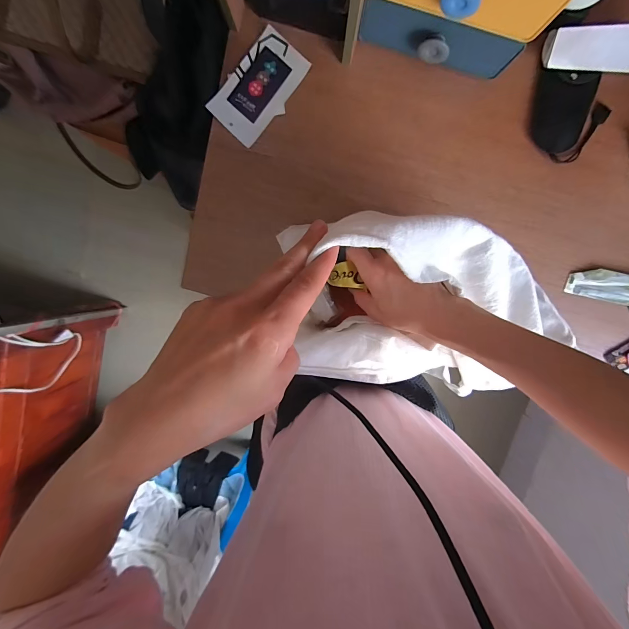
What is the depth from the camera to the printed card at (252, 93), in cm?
43.7
